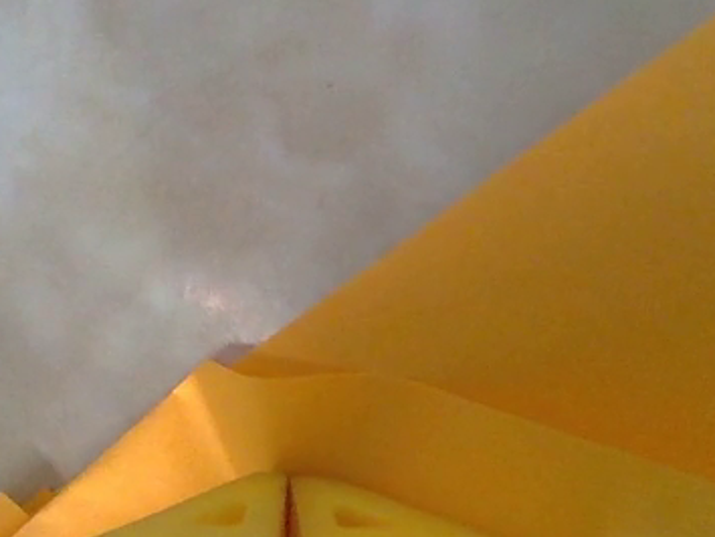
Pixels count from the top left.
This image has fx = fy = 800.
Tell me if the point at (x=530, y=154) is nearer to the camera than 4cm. no
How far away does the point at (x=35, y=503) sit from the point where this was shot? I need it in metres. about 0.111m
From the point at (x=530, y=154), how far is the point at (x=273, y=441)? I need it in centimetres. about 4.3cm
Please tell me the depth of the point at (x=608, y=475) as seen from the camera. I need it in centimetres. about 7.8cm
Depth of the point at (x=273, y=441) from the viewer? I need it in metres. about 0.091m
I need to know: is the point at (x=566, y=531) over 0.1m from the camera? no
